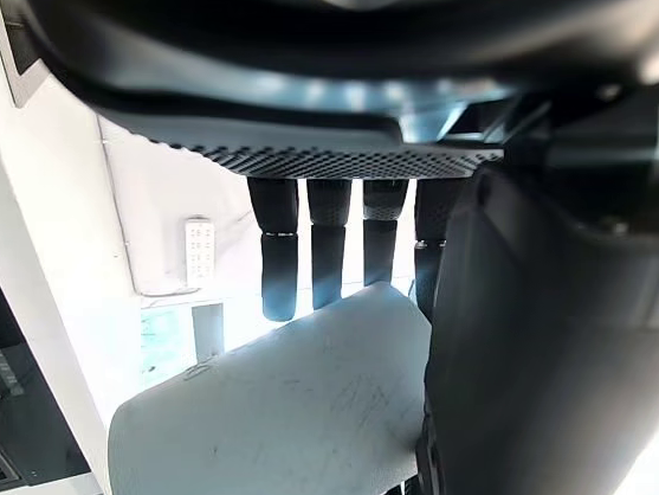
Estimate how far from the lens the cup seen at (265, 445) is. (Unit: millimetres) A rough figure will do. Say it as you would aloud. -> one hundred four millimetres
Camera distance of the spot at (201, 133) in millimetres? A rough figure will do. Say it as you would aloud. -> sixty-three millimetres
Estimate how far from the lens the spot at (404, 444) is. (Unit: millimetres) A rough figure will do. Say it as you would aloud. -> one hundred four millimetres
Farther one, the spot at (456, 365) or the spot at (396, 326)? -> the spot at (396, 326)
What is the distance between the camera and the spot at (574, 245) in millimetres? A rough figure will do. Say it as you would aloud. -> forty-one millimetres
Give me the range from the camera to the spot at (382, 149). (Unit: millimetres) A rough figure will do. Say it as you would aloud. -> sixty-five millimetres
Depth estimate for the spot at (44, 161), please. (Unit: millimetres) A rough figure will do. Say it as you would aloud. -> four hundred millimetres
